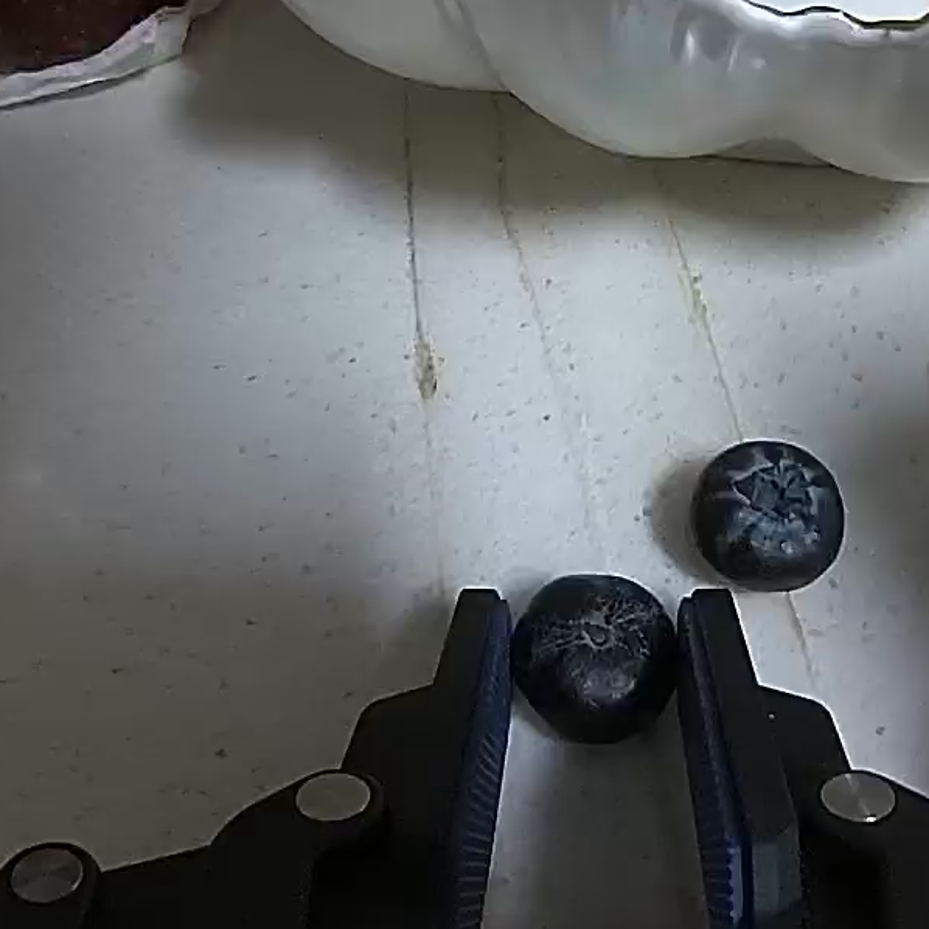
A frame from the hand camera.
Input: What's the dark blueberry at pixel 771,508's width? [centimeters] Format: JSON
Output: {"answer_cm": 2.1}
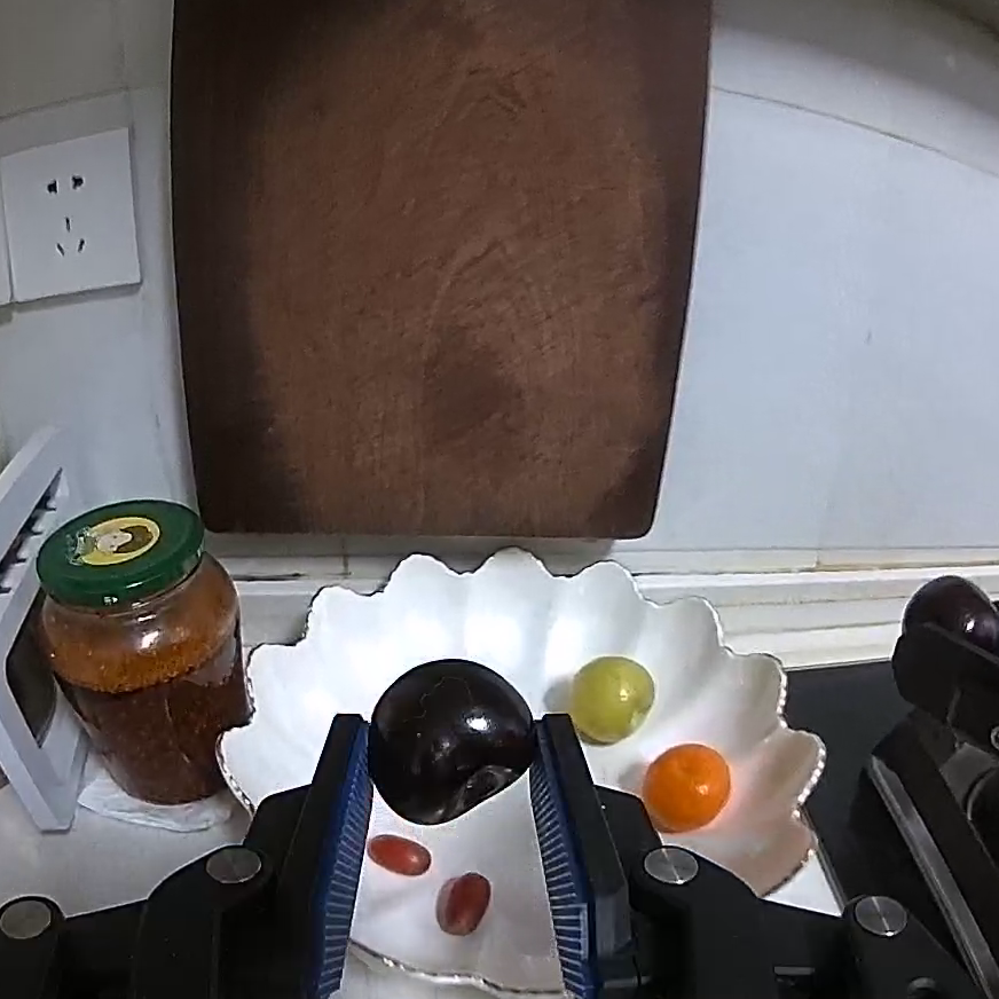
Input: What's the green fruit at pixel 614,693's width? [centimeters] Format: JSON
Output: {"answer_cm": 4.6}
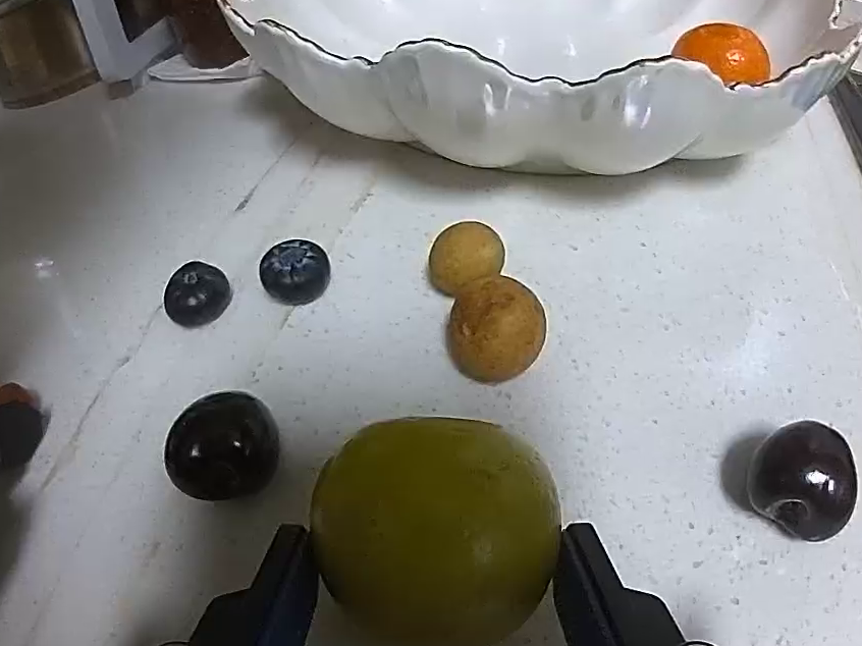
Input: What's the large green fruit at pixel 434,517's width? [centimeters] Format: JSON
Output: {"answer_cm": 4.3}
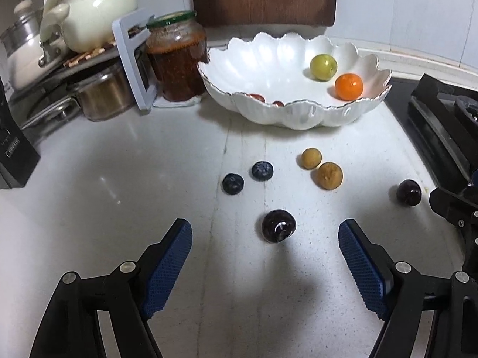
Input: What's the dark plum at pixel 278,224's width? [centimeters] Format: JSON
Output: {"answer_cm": 2.9}
